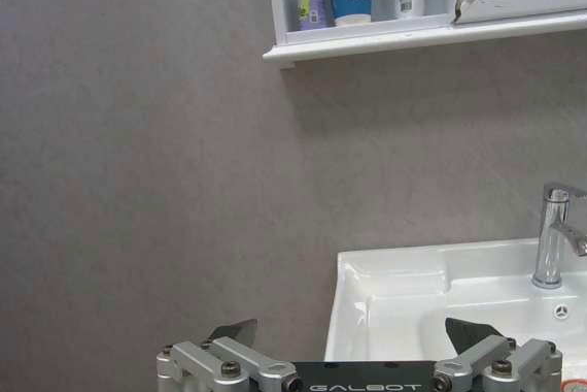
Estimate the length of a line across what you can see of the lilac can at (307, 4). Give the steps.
Physical size ≈ 4.5 cm
Edge pixels: (297, 5), (324, 3)
Size in the image = √((324 − 297)² + (5 − 3)²) = 27 px
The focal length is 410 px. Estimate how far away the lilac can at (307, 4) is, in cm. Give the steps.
Distance = focal length × physical size / size in the image = 410 × 4.5 / 27 = 68.3 cm
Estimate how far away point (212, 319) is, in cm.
92.7
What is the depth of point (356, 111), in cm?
76.7
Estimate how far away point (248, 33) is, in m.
0.742
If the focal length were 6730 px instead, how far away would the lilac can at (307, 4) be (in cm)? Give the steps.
Distance = focal length × physical size / size in the image = 6730 × 4.5 / 27 = 1121.7 cm
